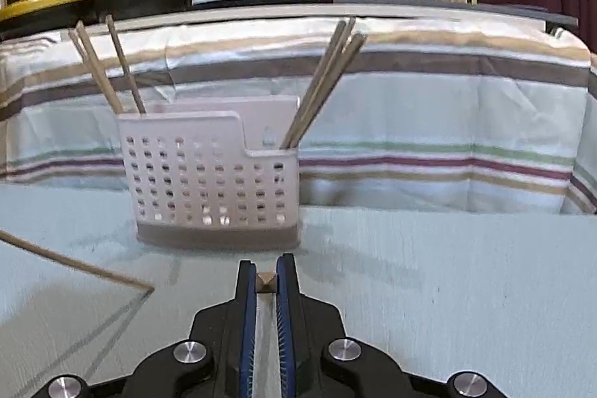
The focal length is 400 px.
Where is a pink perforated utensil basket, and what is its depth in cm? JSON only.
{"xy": [206, 167], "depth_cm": 39.4}
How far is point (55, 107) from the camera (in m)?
0.680
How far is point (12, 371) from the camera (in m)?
0.248
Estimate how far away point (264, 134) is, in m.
0.435
